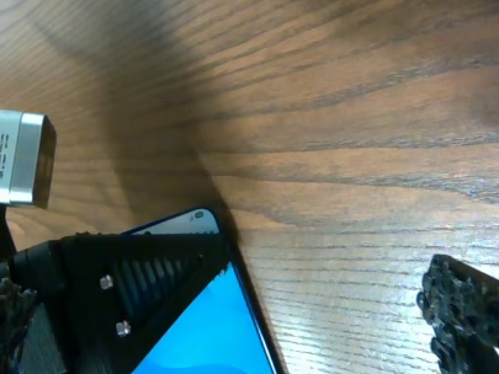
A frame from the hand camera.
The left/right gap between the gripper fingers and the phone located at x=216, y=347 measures 0.4 centimeters right.
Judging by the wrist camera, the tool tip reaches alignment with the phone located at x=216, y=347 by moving down.
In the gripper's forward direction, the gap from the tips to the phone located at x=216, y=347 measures 7.5 centimeters.
